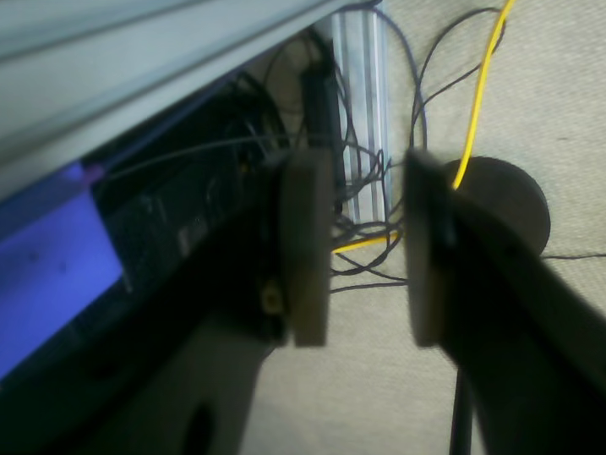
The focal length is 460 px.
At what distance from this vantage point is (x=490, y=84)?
2.101 ft

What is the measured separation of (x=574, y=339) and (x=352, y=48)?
2.227 feet

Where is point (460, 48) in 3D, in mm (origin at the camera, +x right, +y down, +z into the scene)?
(226, -257, 631)

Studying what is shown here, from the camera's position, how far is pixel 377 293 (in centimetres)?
87.6

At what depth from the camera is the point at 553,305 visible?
65 mm

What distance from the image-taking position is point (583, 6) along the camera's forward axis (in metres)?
0.548

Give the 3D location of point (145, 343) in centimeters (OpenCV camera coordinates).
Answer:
(-2.1, 1.6, 6.7)

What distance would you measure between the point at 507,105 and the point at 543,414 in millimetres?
678

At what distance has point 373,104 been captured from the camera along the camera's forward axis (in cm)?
70.2

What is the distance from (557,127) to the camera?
0.638 meters

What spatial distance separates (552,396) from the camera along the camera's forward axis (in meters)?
0.058

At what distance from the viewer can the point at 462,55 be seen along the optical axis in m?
0.634

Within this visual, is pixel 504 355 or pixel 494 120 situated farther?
pixel 494 120

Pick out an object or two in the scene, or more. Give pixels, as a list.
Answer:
- thin yellow cable [484, 69]
- grey aluminium rail [77, 44]
- round dark disc [506, 206]

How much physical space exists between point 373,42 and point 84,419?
2.239 feet

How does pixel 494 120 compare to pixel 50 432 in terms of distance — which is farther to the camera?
pixel 494 120

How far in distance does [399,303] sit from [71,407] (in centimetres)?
85.3
